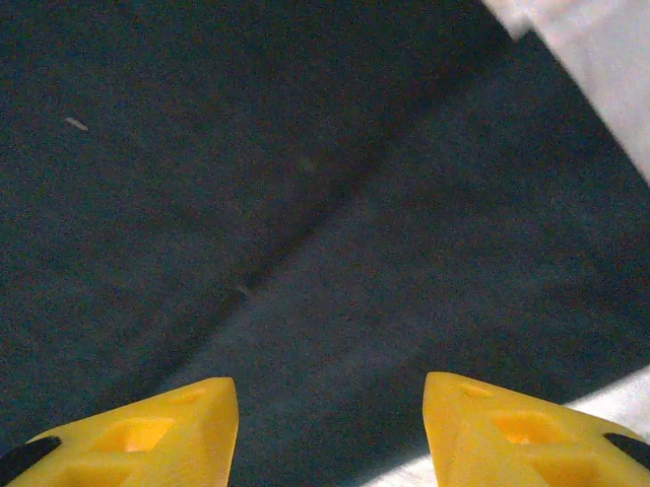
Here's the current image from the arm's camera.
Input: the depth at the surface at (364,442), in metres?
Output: 0.184 metres
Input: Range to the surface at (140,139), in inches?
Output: 6.1 inches
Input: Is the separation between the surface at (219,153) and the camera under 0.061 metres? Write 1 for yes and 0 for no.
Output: 0
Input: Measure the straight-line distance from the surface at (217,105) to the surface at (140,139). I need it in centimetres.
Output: 3.7 centimetres
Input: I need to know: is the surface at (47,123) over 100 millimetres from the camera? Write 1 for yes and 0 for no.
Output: 1
